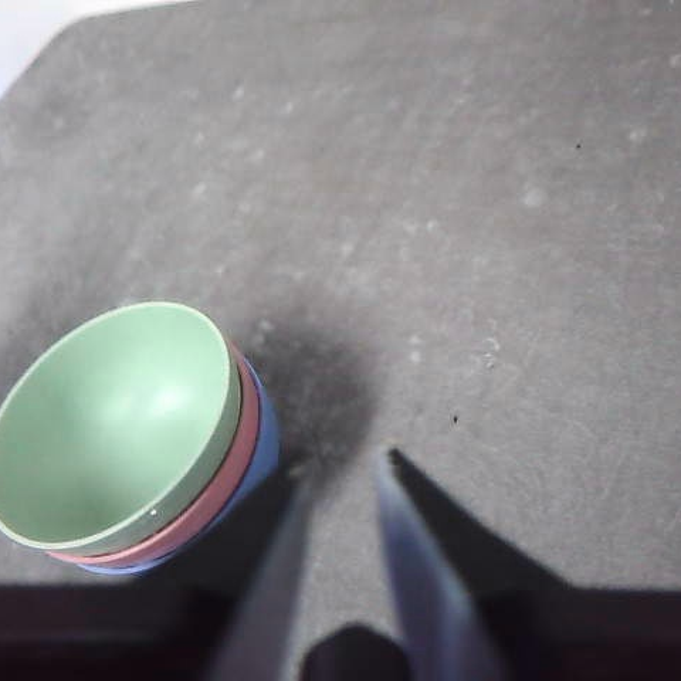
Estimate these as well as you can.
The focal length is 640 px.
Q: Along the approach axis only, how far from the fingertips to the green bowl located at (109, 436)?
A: 10.0 inches
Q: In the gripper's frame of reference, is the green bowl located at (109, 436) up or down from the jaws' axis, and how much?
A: Down: 5.5 inches
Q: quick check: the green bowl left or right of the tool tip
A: Left
